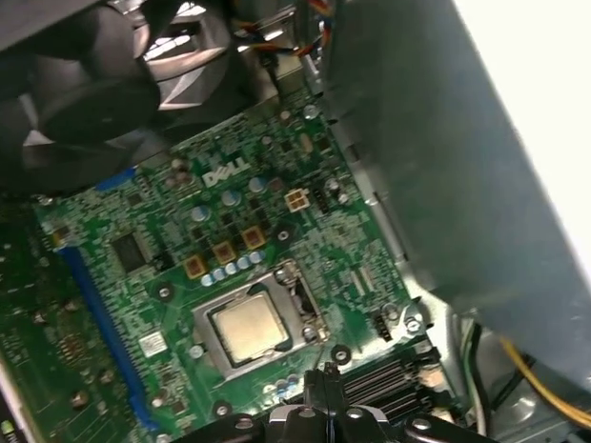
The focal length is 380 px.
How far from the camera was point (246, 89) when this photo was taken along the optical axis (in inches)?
5.72

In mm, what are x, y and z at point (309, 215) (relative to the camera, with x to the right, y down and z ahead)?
(8, -3, 213)

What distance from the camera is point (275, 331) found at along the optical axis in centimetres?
21.0

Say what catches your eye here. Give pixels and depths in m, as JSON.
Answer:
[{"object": "cpu", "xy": [247, 327], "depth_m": 0.210}, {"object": "green motherboard", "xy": [154, 212], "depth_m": 0.216}]

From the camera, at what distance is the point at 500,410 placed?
0.719 ft

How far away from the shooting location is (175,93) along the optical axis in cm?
15.8

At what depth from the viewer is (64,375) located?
16.8 centimetres

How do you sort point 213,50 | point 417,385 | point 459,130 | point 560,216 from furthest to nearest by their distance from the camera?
1. point 417,385
2. point 213,50
3. point 459,130
4. point 560,216

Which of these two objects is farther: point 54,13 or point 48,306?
point 48,306

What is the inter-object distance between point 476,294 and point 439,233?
0.03m

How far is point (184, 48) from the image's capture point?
0.15 meters

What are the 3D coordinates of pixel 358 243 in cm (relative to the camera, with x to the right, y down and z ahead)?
(3.6, 1.2, 21.3)

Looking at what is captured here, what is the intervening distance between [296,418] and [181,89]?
0.13m

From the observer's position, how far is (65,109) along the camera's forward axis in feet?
0.34

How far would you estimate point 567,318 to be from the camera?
0.08m

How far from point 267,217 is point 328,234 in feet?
0.12

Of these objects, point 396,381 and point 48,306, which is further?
point 396,381

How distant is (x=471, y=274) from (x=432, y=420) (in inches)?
2.04
